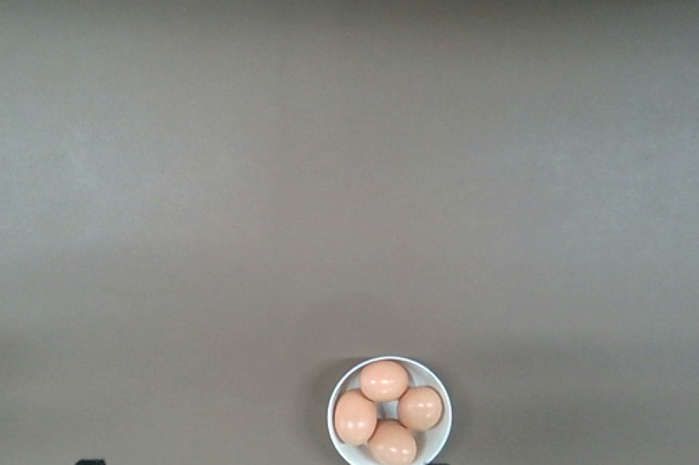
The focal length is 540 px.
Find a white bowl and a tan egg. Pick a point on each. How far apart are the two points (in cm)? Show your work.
White bowl: at (430, 443), depth: about 52.4 cm
Tan egg: at (392, 443), depth: about 50.9 cm
Gap across the image: about 3.9 cm
Depth gap = 52.4 - 50.9 = 1.5 cm
Total distance = sqrt(gap across the image^2 + depth gap^2) = sqrt(3.9^2 + 1.5^2) = 4.2 cm
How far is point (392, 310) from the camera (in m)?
0.551
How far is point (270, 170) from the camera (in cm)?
54.2
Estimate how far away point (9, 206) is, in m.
0.549
